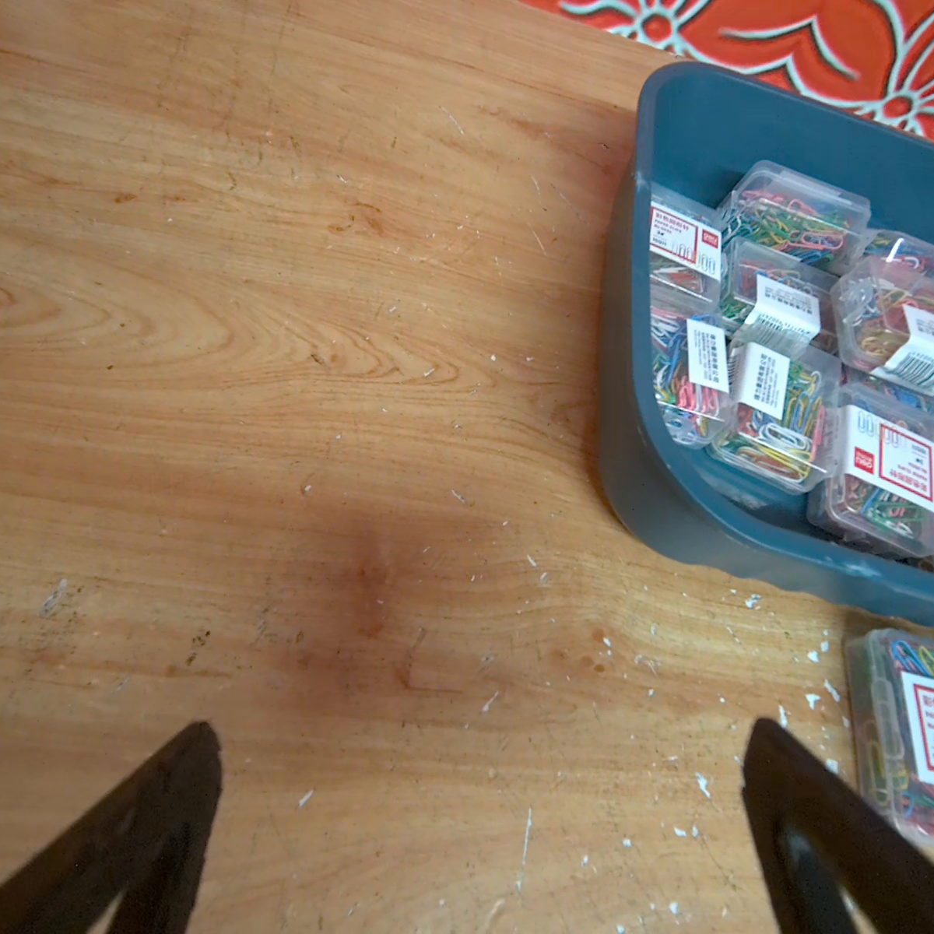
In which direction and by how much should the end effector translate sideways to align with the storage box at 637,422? Right: 0.051 meters
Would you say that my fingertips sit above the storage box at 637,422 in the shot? No
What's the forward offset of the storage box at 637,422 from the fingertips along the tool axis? 0.096 meters
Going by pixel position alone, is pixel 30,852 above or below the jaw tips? Below
